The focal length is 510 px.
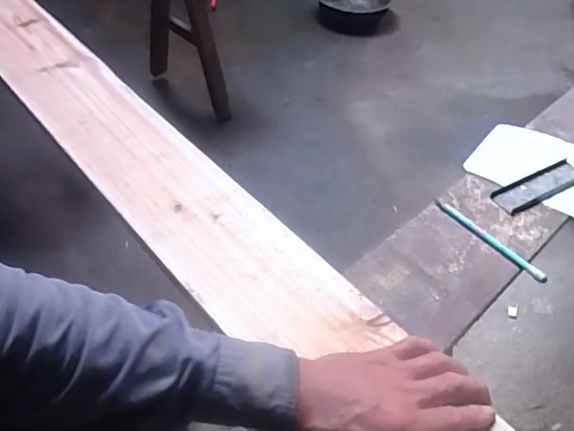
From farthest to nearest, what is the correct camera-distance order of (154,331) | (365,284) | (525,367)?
(525,367) → (365,284) → (154,331)

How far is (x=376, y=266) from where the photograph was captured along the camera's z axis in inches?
21.97

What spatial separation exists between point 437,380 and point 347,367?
0.074m

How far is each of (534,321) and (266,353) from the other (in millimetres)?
867

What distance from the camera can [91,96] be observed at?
705mm

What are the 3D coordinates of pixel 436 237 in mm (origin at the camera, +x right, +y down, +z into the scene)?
(174, 26, 589)

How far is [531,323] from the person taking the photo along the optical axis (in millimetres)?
1065

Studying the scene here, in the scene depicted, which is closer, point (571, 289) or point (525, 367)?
point (525, 367)

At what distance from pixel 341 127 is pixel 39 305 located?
1229 millimetres

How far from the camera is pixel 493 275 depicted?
0.551 m

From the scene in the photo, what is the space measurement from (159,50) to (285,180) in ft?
2.048

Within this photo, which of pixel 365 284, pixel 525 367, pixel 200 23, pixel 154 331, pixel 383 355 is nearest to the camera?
pixel 154 331

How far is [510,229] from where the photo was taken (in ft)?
1.972

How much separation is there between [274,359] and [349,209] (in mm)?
939

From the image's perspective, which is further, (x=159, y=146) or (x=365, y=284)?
(x=159, y=146)

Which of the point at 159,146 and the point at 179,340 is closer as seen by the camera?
the point at 179,340

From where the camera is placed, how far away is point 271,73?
1.821 metres

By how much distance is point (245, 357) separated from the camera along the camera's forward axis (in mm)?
387

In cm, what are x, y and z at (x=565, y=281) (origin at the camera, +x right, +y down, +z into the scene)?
(62.6, 14.9, 112.5)

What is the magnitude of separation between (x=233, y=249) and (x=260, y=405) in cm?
19.3

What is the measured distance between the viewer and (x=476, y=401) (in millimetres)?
416

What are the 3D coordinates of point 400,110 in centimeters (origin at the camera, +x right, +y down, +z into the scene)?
(40.7, -37.7, 182.1)

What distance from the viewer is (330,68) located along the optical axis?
1771 mm
